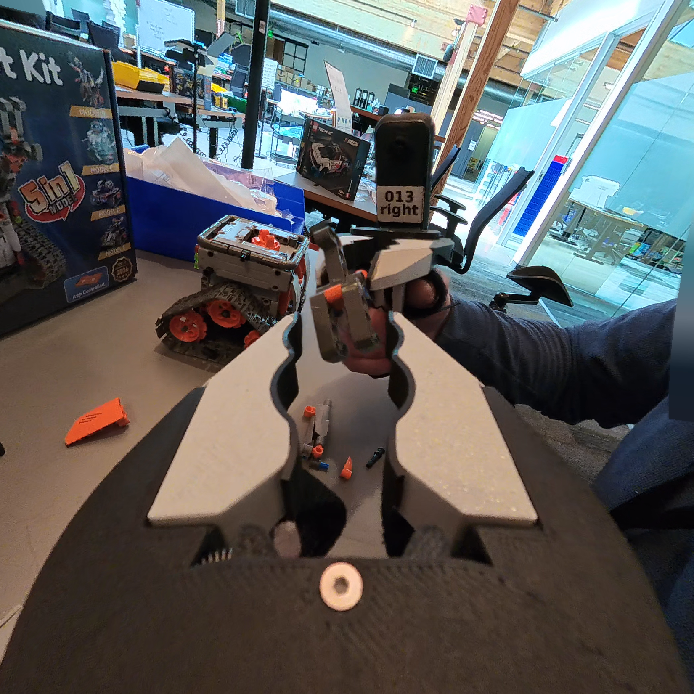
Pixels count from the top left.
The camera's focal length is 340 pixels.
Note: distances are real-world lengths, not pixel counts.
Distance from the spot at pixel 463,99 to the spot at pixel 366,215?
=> 2.65 m
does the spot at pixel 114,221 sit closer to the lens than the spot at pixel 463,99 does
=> Yep
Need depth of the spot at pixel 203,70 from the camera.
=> 2.64 m
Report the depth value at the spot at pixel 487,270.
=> 3.77 m
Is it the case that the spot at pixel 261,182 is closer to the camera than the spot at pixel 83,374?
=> Nope
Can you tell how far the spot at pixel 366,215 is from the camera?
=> 1.61 m
